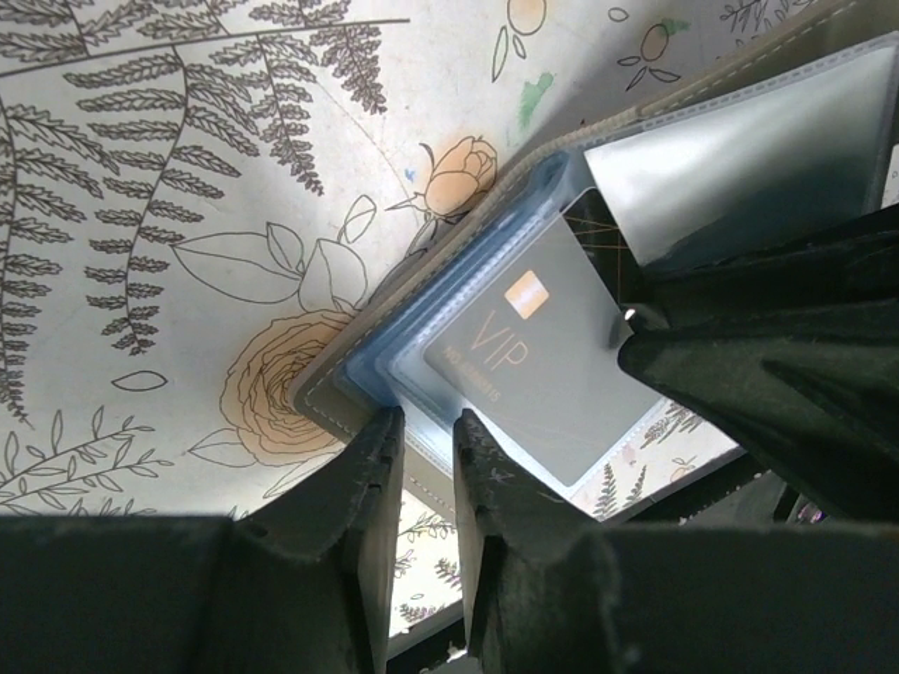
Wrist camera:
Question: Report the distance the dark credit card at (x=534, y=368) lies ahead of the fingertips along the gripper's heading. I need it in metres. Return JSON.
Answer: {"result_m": 0.013}

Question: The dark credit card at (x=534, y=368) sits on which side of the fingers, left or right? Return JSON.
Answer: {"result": "right"}

